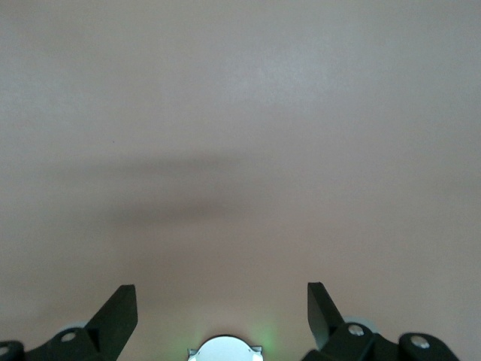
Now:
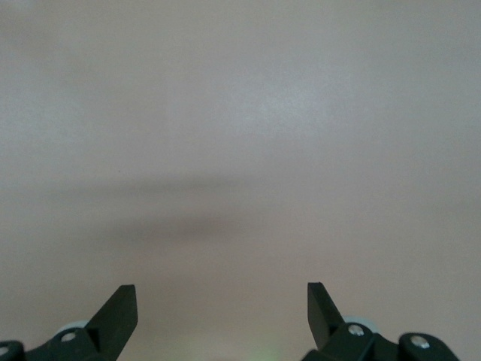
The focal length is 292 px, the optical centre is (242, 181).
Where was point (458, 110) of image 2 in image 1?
[466, 70]
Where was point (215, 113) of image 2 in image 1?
[210, 80]
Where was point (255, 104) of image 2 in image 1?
[251, 68]
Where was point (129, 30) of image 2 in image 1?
out of view
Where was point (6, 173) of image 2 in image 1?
out of view
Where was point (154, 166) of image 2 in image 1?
[149, 137]
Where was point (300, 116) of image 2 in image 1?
[299, 80]
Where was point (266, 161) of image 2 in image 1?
[264, 129]
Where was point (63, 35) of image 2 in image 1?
out of view
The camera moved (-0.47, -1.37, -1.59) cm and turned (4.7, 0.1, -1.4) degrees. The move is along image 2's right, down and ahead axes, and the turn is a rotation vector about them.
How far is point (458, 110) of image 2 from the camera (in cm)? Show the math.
In image 1: (466, 70)
Lens distortion: small
Without the rotation = (466, 70) rotated by (-4.7, -0.1, 1.4) degrees = (462, 102)
Shift in y = 102 − 110 = -8 px, too small to triangulate
Depth by eye ≈ 61.1 cm
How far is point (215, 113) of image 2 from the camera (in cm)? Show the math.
In image 1: (210, 80)
Lens distortion: small
Without the rotation = (210, 80) rotated by (-4.7, -0.1, 1.4) degrees = (212, 105)
Shift in y = 105 − 113 = -8 px, too small to triangulate
Depth by eye ≈ 60.6 cm
